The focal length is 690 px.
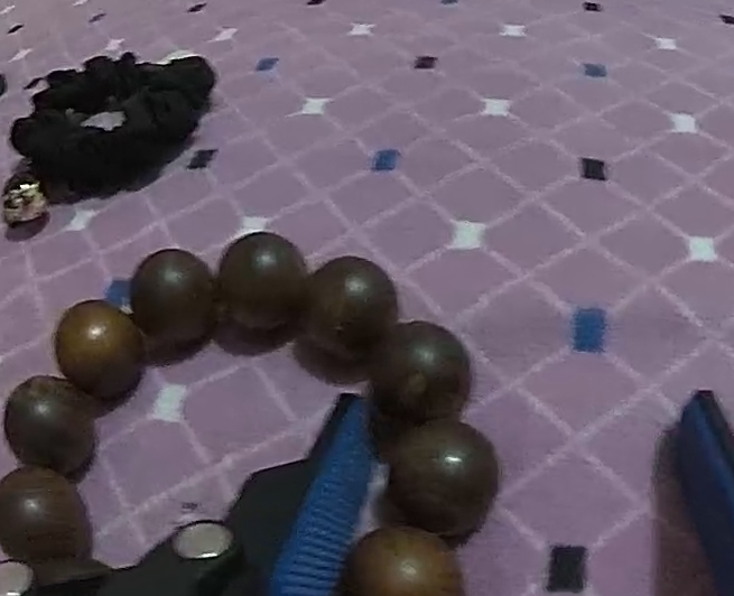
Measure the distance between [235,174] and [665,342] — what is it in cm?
11.7

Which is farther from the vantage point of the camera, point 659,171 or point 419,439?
point 659,171

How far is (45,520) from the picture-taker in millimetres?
108

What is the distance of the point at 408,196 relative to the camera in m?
0.17

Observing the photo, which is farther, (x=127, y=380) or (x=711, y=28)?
(x=711, y=28)

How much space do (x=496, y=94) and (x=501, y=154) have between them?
0.03 meters

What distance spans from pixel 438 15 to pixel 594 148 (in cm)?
9.7

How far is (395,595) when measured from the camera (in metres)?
0.09

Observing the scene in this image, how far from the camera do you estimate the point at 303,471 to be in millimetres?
96

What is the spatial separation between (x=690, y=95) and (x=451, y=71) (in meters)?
0.07

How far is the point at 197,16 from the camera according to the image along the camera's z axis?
0.26 m

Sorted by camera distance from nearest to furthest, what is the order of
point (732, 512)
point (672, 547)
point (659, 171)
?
point (732, 512)
point (672, 547)
point (659, 171)

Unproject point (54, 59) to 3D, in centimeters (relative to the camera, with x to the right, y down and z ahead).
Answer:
(-13.6, -9.4, 25.9)

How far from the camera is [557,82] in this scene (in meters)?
0.20

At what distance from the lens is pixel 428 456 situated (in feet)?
0.34

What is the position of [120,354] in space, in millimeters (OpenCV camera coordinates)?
(-50, 12, 133)

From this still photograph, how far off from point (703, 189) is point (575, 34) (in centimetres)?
8.8

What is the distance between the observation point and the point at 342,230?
16.2 cm

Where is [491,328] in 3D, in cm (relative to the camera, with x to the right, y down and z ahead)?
(2.5, 0.6, 13.7)

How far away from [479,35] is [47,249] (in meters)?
0.15

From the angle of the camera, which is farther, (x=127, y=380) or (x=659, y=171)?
(x=659, y=171)

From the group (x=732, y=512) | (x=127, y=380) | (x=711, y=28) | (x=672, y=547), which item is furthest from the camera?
(x=711, y=28)

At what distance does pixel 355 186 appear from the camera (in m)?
0.17
